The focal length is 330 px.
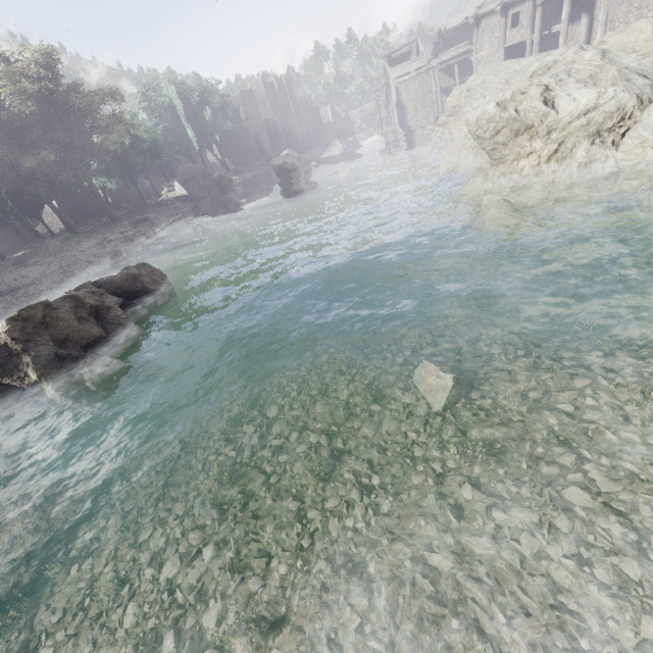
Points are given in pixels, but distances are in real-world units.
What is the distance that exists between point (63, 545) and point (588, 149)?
12832 millimetres

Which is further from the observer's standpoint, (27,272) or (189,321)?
(27,272)

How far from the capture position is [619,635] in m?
2.27

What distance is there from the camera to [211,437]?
5.44 metres

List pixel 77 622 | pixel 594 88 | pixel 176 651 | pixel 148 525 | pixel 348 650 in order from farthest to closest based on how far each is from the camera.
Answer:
pixel 594 88 > pixel 148 525 > pixel 77 622 > pixel 176 651 > pixel 348 650

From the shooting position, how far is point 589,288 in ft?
22.4

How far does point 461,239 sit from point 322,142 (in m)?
77.4

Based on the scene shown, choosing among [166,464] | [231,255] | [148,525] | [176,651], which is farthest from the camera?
[231,255]

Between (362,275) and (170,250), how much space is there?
42.1ft

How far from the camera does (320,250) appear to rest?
12188 mm

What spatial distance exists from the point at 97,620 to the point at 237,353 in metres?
4.74

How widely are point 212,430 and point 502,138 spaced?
9.92 metres

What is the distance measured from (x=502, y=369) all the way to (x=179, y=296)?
943 centimetres

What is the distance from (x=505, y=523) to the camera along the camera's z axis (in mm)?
3049

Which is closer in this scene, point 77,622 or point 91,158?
point 77,622

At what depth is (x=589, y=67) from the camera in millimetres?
9227

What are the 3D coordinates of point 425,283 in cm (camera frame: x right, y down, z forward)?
(254, -111, 833)

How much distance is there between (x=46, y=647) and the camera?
11.5 ft

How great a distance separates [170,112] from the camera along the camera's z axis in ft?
124

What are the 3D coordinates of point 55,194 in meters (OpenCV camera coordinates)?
(-21.29, -10.38, 25.66)

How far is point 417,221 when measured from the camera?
41.6 ft

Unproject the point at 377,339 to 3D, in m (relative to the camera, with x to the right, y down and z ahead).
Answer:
(0.97, 0.24, 6.25)

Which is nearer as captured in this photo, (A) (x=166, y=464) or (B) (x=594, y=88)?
(A) (x=166, y=464)
